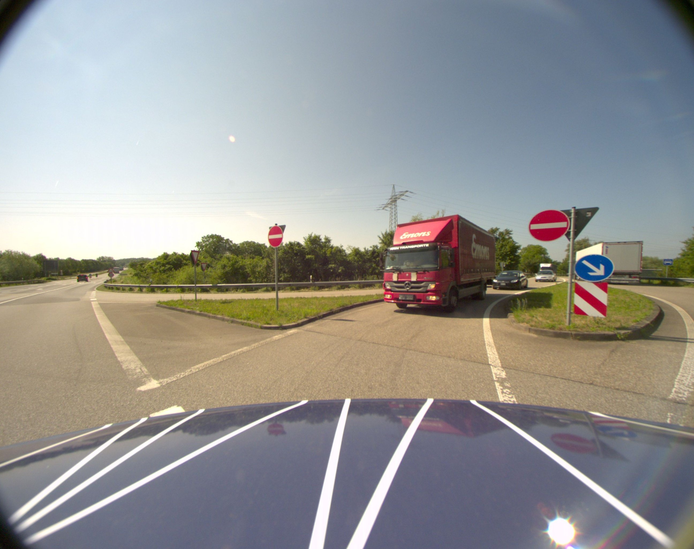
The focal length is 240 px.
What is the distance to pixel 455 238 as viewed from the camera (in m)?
9.24

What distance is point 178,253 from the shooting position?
49.9m

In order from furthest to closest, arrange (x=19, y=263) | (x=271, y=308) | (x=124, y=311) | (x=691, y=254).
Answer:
1. (x=19, y=263)
2. (x=691, y=254)
3. (x=124, y=311)
4. (x=271, y=308)

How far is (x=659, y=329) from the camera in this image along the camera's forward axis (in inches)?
247

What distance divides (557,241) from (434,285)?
341 centimetres

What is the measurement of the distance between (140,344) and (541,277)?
36085 millimetres

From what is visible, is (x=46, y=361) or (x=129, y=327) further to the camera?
(x=129, y=327)

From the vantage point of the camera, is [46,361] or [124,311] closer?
[46,361]

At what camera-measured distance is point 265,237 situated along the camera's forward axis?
27.6ft

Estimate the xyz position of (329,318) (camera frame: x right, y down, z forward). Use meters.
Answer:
(-0.65, 1.46, 8.70)

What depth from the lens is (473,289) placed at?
11.1m

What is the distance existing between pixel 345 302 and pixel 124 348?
26.4 feet

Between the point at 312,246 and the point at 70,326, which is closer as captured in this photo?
the point at 70,326

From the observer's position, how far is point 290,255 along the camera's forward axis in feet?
92.0

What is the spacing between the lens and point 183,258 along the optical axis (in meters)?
48.3

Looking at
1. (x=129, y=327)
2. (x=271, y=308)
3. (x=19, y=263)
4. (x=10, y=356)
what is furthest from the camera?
(x=19, y=263)

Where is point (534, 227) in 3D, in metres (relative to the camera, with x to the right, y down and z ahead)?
(4.40, -1.17, 5.76)

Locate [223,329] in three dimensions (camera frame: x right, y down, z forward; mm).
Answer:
(-3747, 1570, 7339)

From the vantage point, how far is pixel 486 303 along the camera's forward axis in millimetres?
12053

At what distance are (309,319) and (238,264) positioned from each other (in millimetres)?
23598

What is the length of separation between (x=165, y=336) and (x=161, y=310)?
575 cm

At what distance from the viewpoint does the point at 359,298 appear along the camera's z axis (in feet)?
46.3

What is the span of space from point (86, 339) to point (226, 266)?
24511 mm
